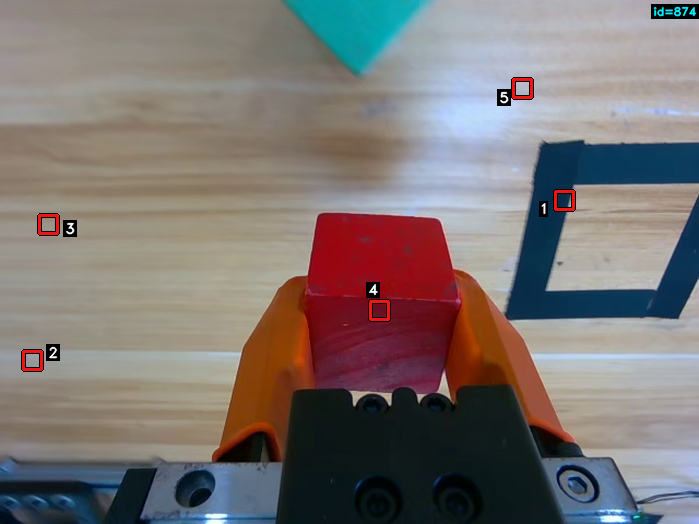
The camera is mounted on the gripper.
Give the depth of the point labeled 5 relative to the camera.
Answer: 18.6 cm
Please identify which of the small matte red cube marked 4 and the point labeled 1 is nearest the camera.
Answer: the small matte red cube marked 4
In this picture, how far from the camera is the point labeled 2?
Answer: 27.5 cm
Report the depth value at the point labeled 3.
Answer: 22.5 cm
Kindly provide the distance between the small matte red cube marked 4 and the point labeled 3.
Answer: 20.1 cm
